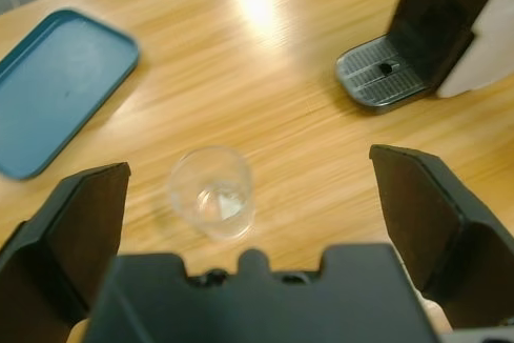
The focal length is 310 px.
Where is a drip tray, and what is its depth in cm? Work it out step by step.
Position in the image: (377, 77)
Opposite edges: (352, 48), (401, 104)
Span in the image = sqrt((401 - 352)^2 + (104 - 48)^2) = 74 px
True span ≈ 8.6 cm
Depth = focal length * true span / span in the image = 310 * 8.6 / 74 = 36.0 cm
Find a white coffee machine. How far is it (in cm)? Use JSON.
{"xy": [485, 8], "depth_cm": 23.9}
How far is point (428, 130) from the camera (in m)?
0.347
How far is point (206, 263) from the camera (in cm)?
31.8
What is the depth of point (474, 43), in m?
0.274
